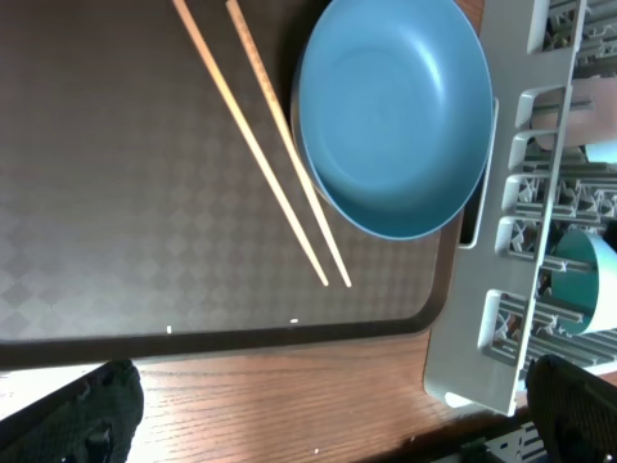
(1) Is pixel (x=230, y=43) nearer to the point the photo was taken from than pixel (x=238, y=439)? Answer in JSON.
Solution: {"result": true}
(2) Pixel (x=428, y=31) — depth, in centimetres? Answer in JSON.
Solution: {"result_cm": 35.6}
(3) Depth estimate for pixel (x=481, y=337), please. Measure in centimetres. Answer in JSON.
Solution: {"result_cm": 40.7}
